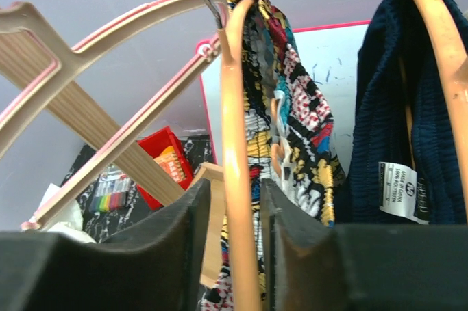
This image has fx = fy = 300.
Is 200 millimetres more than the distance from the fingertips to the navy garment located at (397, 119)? Yes.
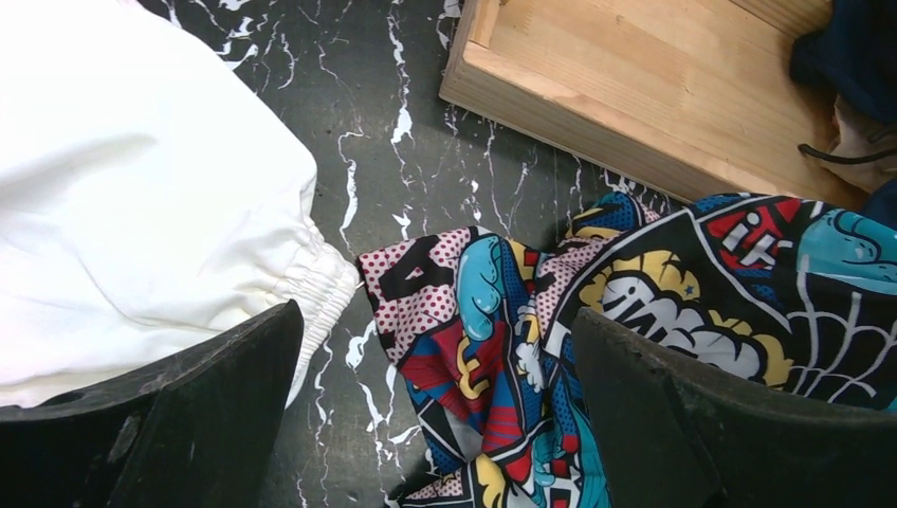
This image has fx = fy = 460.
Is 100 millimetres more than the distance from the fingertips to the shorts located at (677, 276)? No.
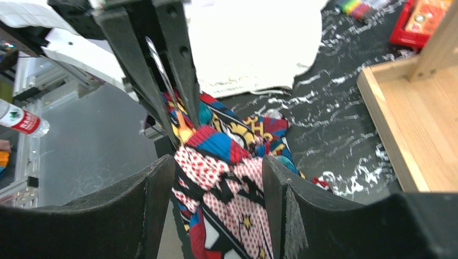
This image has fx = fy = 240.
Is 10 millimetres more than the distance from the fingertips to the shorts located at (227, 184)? No.
